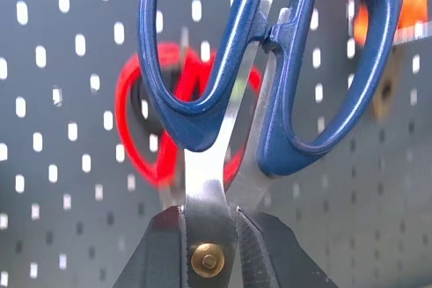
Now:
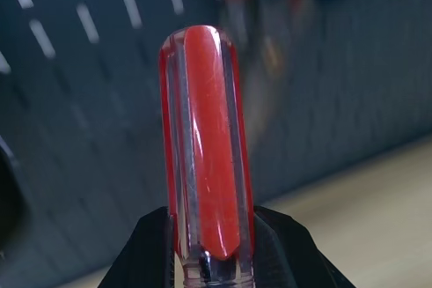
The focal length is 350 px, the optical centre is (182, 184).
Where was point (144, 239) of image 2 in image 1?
on the gripper
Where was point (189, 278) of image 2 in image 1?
on the gripper
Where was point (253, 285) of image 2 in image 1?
on the gripper
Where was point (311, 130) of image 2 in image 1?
out of view
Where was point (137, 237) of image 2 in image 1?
on the gripper
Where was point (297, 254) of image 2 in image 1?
on the gripper
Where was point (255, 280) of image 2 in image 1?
on the gripper
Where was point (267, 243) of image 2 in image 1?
on the gripper
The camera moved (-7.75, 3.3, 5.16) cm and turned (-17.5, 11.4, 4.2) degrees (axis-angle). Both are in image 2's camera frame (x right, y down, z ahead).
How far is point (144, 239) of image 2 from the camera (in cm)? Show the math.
Same point in image 1: it moves with the camera, so can't triangulate
Estimated depth ≈ 8.2 cm
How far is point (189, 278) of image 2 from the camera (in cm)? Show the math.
Same point in image 1: it moves with the camera, so can't triangulate
Estimated depth ≈ 9.2 cm
